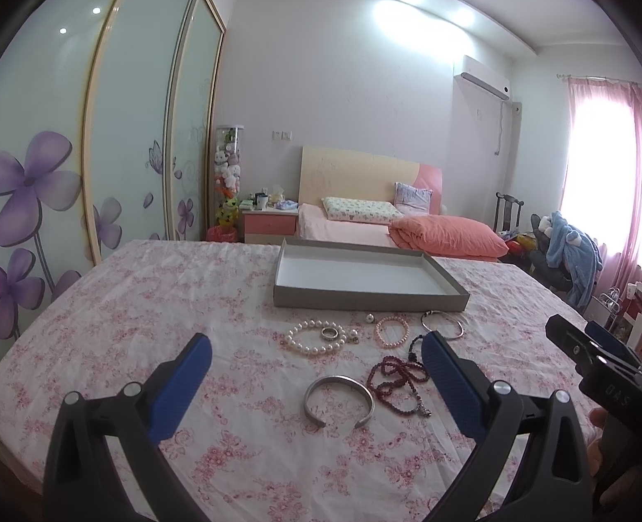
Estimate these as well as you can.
What's the depth to the surface at 110,350, in m? Answer in JSON. -> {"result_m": 0.22}
Depth-wise, how much farther is the surface at 399,188 than the surface at 479,242, in m? Answer in JSON. -> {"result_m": 0.97}
Work out how far the surface at 479,242 is from the surface at 520,243. [m] Answer in JSON. -> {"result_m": 1.14}
please estimate depth for the surface at 419,58
[m] Answer in JSON. -> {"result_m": 1.92}
Camera-to-surface at 375,432 range, in m? Answer in JSON. -> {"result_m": 0.19}
closer one? the surface at 520,243 / the surface at 148,359
Answer in JSON. -> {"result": "surface at 148,359"}
